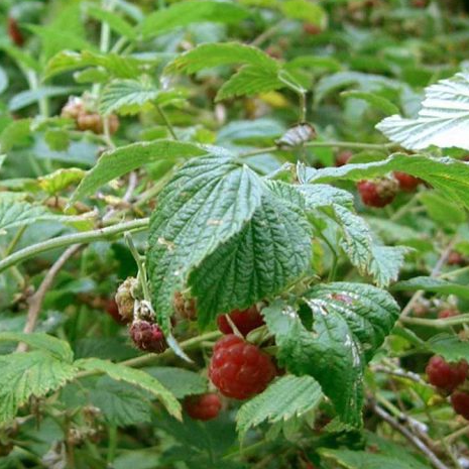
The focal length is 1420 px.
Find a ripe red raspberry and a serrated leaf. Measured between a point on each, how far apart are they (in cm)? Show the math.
Ripe red raspberry: pixel (239, 368), depth ≈ 39.9 cm
Serrated leaf: pixel (333, 337), depth ≈ 36.6 cm
Difference across the image ≈ 2.5 cm
Depth difference = 39.9 - 36.6 = 3.3 cm
Straight-line distance = √(difference across the image² + depth difference²) = √(2.5² + 3.3²) = 4.1 cm
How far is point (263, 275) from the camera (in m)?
0.362
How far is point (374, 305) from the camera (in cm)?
37.8
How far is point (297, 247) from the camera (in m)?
0.364
